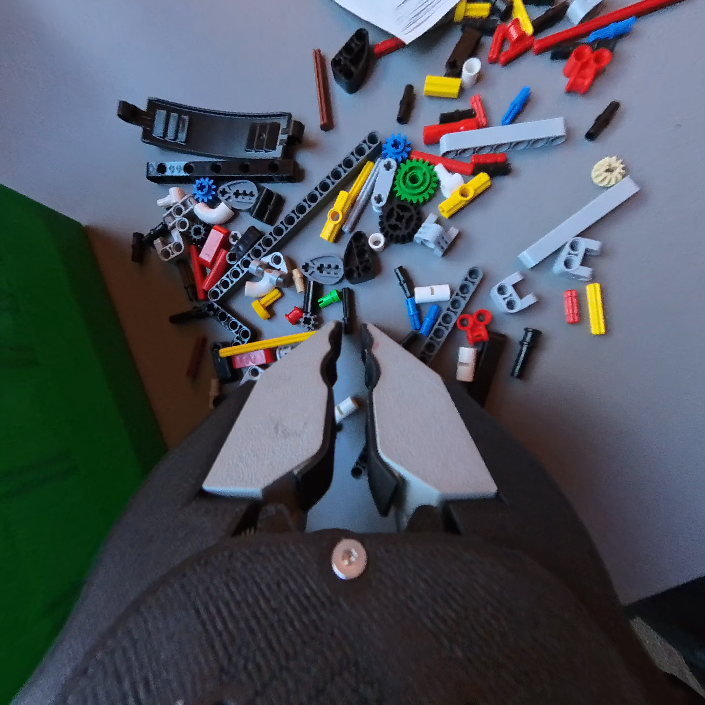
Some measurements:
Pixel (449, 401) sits 0.088 m from the camera.
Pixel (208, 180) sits 0.159 m from the camera.
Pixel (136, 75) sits 0.171 m from the camera.
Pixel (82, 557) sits 0.111 m from the camera.
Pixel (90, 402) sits 0.138 m from the camera.
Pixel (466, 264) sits 0.147 m from the camera.
